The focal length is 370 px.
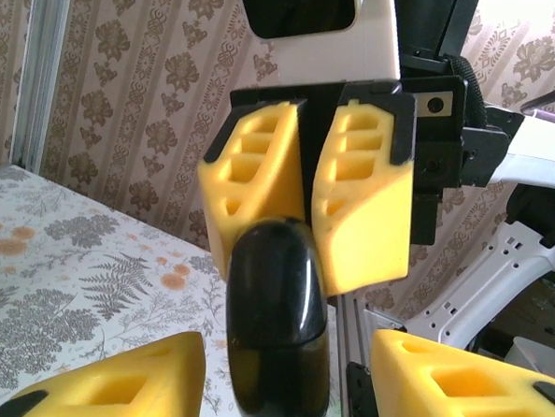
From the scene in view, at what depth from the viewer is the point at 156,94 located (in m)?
0.710

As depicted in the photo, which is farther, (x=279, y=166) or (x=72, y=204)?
(x=72, y=204)

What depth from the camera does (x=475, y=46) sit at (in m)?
0.619

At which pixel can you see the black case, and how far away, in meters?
[277,335], 0.067 meters

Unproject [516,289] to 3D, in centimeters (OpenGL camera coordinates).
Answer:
(26.7, -9.0, -39.9)

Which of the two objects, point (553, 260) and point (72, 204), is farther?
point (72, 204)

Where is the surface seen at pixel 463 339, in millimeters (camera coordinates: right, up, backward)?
(219, -154, -419)

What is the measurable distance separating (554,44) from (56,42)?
88.7 centimetres

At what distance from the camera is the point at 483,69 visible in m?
0.629

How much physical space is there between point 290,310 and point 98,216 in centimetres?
70.5

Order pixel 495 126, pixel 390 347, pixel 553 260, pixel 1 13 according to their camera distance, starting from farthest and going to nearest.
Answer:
pixel 1 13
pixel 553 260
pixel 495 126
pixel 390 347

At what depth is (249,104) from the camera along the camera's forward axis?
5.93 inches

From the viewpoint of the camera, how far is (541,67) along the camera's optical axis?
61.6cm

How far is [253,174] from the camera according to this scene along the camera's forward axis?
0.110 m

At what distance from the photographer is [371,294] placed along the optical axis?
792mm

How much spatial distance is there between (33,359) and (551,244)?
0.574 metres

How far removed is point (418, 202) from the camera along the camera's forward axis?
14.8 centimetres

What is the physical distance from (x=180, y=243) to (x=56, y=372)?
34.6cm
